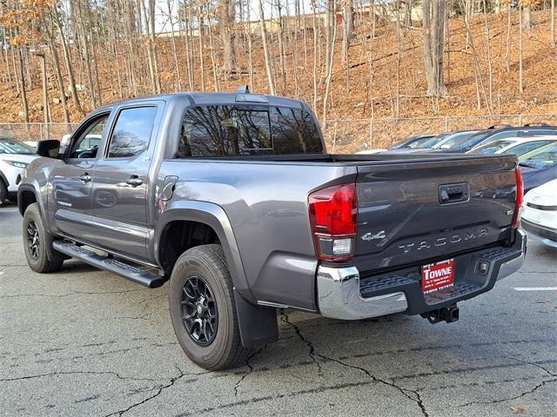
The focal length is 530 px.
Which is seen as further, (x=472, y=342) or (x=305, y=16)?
(x=305, y=16)

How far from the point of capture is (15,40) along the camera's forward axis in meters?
19.8

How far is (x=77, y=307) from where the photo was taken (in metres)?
5.27

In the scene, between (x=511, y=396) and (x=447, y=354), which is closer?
(x=511, y=396)

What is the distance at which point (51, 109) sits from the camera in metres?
35.8

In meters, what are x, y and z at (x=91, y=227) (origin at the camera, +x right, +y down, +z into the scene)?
(-1.80, 0.18, 5.14)

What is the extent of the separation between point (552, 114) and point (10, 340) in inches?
887

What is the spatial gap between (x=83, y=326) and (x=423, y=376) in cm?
293

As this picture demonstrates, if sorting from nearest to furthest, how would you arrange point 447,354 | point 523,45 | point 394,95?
point 447,354 < point 394,95 < point 523,45

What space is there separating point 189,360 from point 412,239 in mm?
1915

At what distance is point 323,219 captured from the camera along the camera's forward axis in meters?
2.98

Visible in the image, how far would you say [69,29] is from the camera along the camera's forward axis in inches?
1487

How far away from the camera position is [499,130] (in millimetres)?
14586

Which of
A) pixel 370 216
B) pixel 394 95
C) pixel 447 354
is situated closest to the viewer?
pixel 370 216

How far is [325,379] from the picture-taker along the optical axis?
366 centimetres

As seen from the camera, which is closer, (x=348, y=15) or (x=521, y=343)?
(x=521, y=343)

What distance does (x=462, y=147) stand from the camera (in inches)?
558

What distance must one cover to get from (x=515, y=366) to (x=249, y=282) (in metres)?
2.06

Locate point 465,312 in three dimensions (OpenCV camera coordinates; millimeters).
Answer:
(1756, 979, 5008)

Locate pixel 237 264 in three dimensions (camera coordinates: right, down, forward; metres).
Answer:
(-0.27, 0.36, 3.43)

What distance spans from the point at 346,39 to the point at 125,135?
3230 cm

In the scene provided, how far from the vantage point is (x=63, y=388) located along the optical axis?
3.55m

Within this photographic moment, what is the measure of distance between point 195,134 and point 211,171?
81 centimetres
